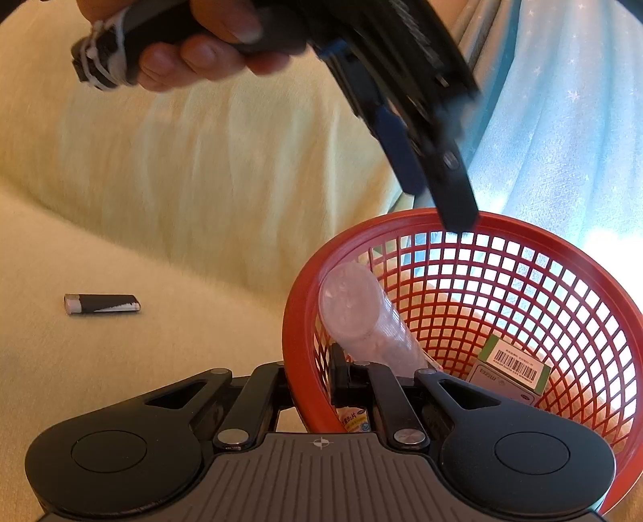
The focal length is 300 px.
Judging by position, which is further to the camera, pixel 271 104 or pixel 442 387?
pixel 271 104

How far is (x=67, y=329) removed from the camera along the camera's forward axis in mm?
210

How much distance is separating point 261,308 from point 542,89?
36.84 inches

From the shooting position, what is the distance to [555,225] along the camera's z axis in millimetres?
508

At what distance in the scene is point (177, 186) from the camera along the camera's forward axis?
42.9 cm

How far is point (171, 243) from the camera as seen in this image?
0.454m

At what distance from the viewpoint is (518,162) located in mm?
594

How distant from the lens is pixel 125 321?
276 mm

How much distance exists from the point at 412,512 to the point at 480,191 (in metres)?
0.792

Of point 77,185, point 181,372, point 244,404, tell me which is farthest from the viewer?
point 77,185

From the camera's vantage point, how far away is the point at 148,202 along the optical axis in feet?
1.370

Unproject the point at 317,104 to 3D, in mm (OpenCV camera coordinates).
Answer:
(-5, -306, 457)

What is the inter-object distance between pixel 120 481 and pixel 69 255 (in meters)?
0.414

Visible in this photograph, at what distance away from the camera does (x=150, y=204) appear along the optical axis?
0.419 metres

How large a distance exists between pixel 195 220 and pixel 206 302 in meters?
0.141

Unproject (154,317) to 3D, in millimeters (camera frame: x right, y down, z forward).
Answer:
(-198, 43, 319)

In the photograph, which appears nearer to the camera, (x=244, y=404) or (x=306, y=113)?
(x=244, y=404)
